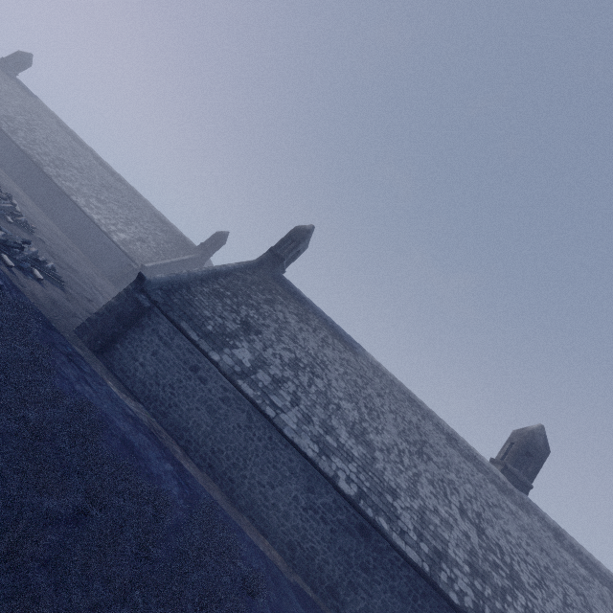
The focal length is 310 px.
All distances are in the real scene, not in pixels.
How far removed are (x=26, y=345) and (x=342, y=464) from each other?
10.5 meters

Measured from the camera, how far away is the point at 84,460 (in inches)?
238

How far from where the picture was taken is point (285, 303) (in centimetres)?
1773

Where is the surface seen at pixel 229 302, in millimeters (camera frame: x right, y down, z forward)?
(-3756, -210, 14930)

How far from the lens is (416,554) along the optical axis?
414 inches

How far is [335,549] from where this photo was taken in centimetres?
1038

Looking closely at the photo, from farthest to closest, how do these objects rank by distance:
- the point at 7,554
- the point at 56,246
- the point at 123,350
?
the point at 56,246
the point at 123,350
the point at 7,554

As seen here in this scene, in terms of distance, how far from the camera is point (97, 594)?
159 inches

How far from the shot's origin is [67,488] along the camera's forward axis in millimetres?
4766

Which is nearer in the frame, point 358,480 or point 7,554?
point 7,554

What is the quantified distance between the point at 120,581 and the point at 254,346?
9447 millimetres

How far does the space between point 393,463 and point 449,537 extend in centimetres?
316

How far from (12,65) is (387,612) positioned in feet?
240

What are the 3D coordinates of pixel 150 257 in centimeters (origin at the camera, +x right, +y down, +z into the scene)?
(-1606, -509, 3162)

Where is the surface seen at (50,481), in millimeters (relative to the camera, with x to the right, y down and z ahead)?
(-3912, 2669, 4680)

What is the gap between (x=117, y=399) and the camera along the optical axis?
9.93 m

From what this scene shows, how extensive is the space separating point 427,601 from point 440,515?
2.98 m

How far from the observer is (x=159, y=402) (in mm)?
11414

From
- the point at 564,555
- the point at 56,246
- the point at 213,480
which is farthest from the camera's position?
the point at 56,246

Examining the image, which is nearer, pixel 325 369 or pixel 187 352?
pixel 187 352

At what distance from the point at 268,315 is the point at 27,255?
10.9 meters

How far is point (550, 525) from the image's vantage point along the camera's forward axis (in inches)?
652

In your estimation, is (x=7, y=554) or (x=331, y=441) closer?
(x=7, y=554)
